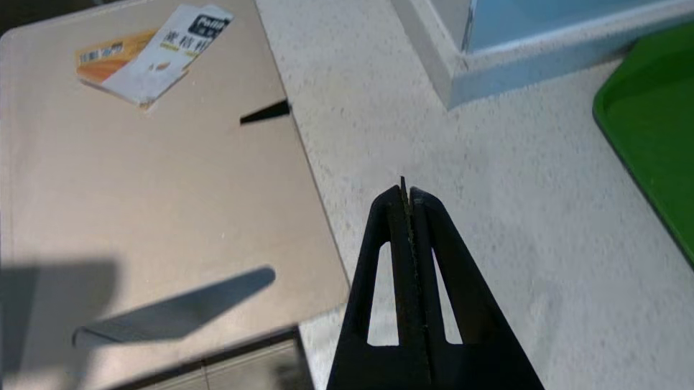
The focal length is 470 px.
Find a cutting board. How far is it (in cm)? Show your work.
Position in the image: (172, 257)
Endpoints: (1, 230), (297, 132)
Size in pixels = sqrt((297 - 1)^2 + (230 - 132)^2) = 312 px
True size: about 25.9 cm
Depth = focal length * true size / size in pixels = 470 * 25.9 / 312 = 39.0 cm
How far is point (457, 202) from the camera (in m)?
0.377
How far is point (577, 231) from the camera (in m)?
0.361
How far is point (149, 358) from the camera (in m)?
0.338
